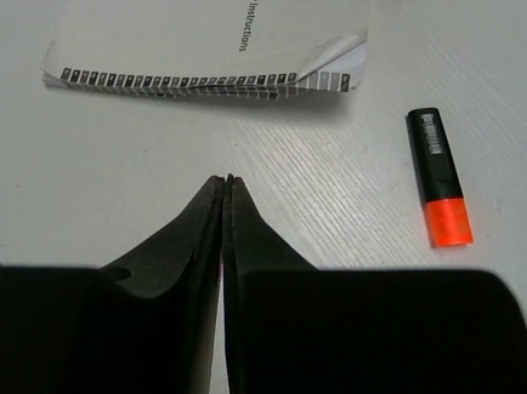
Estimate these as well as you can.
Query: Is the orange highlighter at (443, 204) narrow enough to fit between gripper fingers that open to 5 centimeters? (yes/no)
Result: yes
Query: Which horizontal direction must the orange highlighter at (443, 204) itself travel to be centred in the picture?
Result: left
